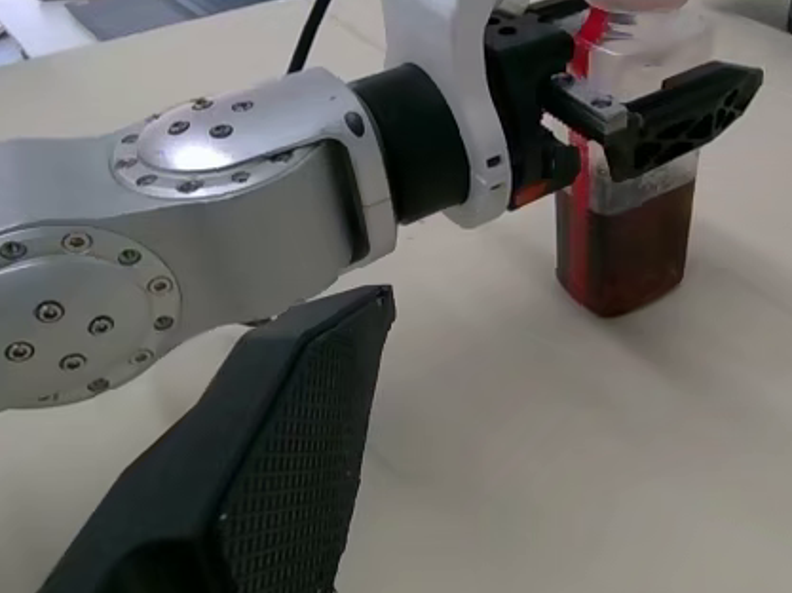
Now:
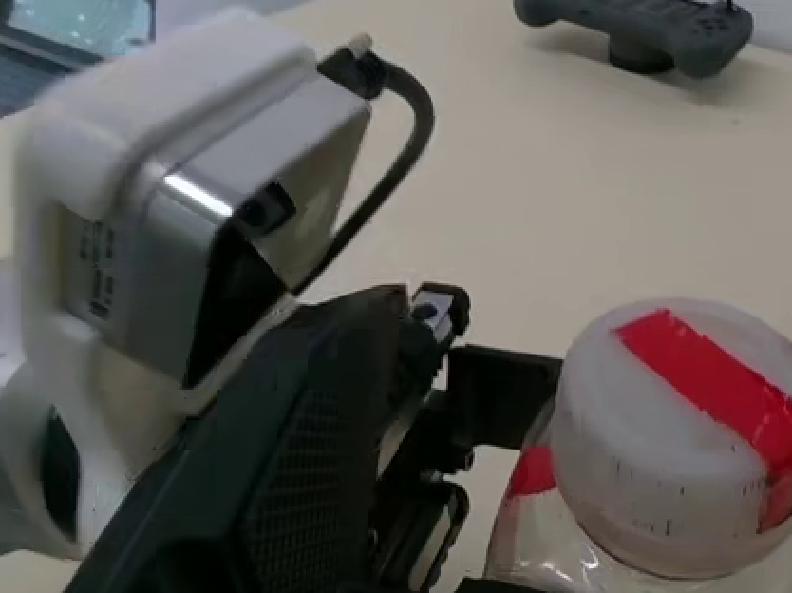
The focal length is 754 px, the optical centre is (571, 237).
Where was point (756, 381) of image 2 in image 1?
moved
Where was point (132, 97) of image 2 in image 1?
moved
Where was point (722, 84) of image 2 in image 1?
out of view
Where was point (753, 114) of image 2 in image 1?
out of view
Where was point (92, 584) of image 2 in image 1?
on the gripper
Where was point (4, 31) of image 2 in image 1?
out of view
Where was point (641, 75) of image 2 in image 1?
out of view
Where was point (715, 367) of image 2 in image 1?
moved
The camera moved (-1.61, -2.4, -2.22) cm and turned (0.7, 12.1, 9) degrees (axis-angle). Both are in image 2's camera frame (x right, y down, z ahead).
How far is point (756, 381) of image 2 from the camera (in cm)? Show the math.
Match in image 1: it moved, so can't triangulate
Depth by eye ≈ 9.6 cm
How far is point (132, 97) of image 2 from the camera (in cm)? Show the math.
Match in image 1: it moved, so can't triangulate
Depth by eye ≈ 9.5 cm
